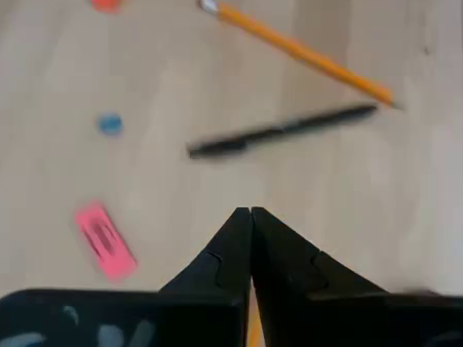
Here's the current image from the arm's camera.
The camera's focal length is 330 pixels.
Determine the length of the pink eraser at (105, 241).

5.4 cm

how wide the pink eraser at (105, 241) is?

2.1 cm

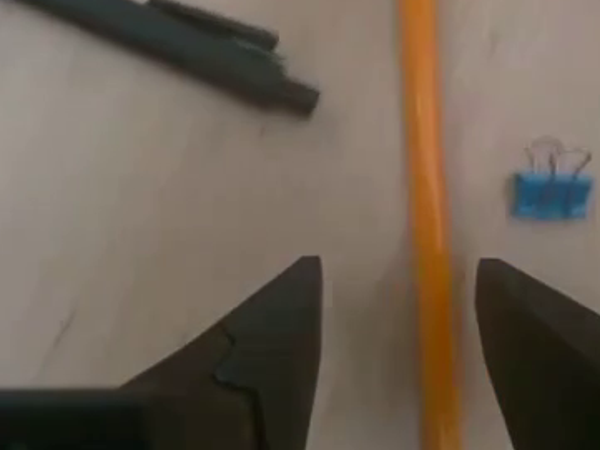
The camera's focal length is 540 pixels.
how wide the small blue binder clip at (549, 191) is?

1.8 cm

